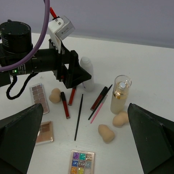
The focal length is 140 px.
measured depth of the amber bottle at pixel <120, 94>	369 mm
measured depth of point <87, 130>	455 mm
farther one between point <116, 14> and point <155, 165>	point <116, 14>
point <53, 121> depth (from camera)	478 mm
